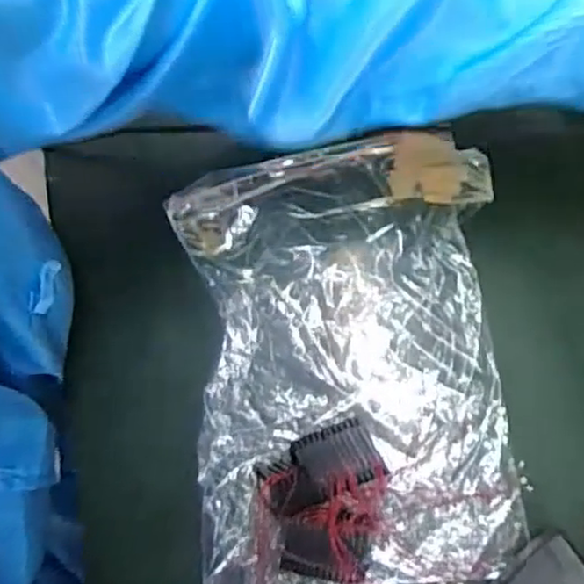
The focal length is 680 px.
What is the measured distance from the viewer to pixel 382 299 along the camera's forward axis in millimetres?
425

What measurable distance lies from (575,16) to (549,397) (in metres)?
0.232

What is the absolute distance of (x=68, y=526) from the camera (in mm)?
463

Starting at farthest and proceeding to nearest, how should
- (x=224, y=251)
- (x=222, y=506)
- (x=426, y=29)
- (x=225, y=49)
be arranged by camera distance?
(x=224, y=251), (x=222, y=506), (x=225, y=49), (x=426, y=29)

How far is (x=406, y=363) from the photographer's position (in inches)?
16.38

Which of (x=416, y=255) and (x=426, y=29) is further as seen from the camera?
(x=416, y=255)

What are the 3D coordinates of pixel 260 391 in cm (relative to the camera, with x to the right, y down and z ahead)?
(-2.0, 6.2, 42.2)

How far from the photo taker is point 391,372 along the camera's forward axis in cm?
41.6

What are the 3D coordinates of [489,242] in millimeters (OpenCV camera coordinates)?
(132, -33, 455)

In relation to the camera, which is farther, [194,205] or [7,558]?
[194,205]

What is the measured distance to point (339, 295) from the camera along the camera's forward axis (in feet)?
1.402

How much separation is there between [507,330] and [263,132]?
0.208m

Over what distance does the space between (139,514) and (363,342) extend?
0.667ft

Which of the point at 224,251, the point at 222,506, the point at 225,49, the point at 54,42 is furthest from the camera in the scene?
the point at 224,251

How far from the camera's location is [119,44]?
290 millimetres

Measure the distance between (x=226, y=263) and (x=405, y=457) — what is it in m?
0.164

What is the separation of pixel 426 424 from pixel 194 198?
0.687 feet

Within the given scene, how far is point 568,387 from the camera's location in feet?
1.371

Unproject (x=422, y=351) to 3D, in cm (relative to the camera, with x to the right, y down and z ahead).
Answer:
(8.0, 3.7, 41.6)

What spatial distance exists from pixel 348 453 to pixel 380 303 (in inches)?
3.79

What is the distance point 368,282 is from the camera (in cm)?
42.7

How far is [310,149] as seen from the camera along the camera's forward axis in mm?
458

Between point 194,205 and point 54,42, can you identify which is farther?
point 194,205
